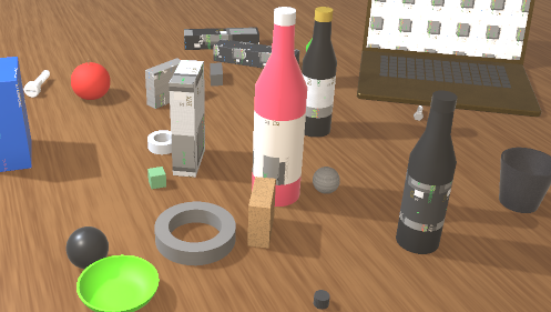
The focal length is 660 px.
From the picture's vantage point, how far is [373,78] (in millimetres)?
1407

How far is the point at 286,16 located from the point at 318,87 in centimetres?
28.6

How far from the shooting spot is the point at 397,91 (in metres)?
1.356

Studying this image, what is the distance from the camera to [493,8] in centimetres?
147.2

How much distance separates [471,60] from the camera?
1.507m

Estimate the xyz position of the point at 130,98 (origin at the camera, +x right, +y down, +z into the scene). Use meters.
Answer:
(-0.294, -0.117, 1.311)

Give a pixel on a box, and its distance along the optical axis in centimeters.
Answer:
(244, 53), 145.4 centimeters

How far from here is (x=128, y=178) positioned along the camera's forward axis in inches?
41.97

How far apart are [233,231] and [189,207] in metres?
0.086

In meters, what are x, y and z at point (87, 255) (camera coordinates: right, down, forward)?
(-0.245, 0.130, 0.844)

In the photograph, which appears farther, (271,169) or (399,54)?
(399,54)

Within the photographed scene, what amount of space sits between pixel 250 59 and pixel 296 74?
0.546m

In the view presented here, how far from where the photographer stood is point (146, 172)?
108.3cm

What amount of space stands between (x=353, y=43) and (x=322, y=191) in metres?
0.658

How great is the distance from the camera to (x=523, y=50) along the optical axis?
1.489 metres

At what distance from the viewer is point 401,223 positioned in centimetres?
94.0
